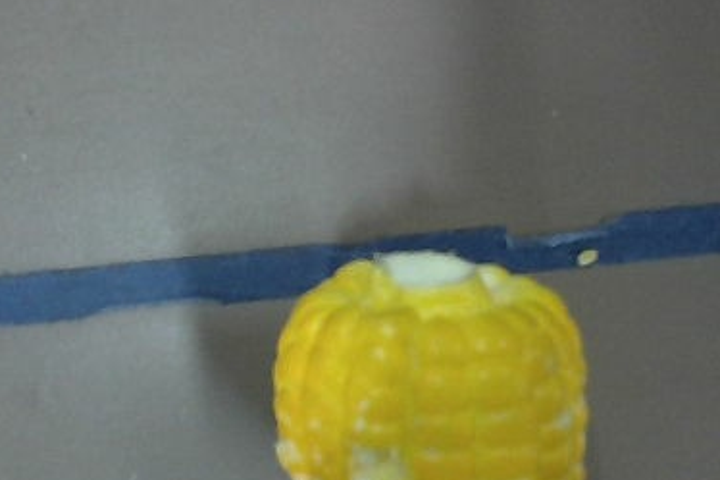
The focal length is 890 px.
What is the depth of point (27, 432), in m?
0.179
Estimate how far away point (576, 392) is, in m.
0.128
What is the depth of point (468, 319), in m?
0.124
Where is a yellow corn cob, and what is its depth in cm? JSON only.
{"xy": [432, 413], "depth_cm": 11.8}
